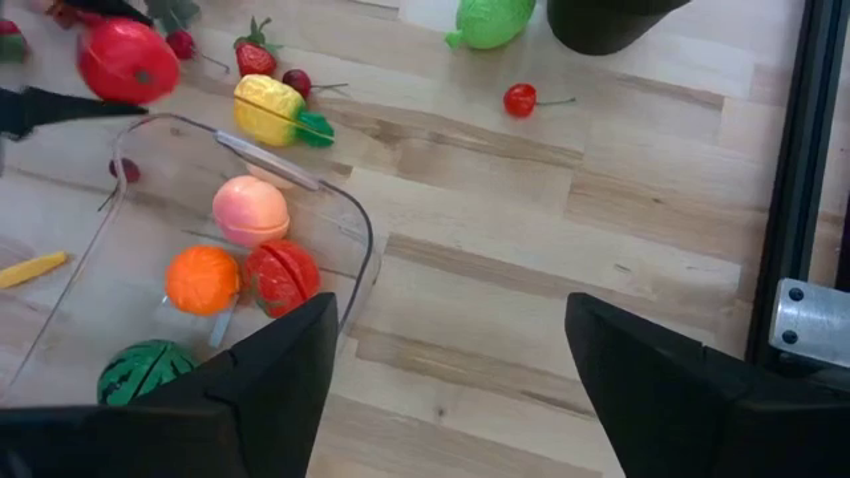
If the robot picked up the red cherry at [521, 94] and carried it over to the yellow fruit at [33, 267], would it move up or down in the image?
down
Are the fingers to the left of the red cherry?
yes
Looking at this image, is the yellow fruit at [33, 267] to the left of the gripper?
yes
